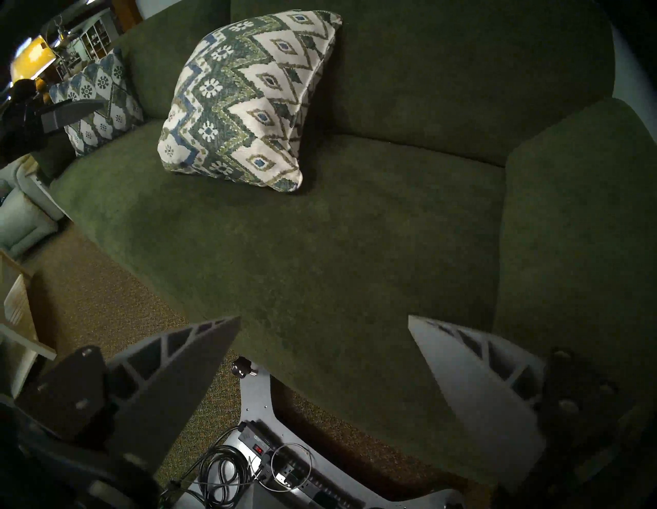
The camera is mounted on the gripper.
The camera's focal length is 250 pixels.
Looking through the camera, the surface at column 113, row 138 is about 96 cm away.
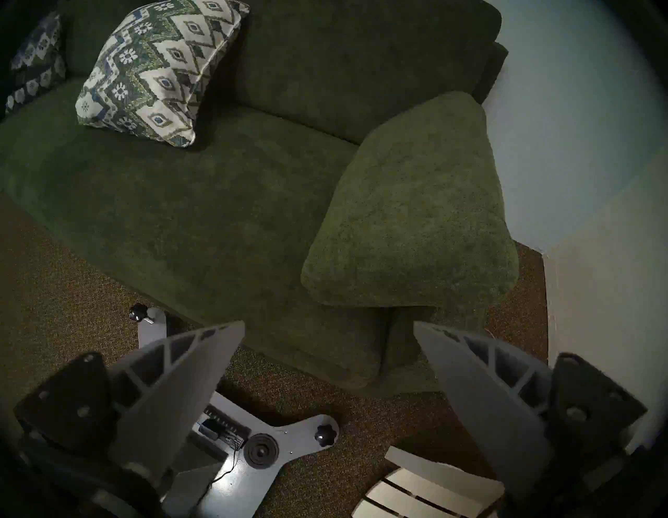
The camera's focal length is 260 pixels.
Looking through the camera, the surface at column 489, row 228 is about 26 cm away.
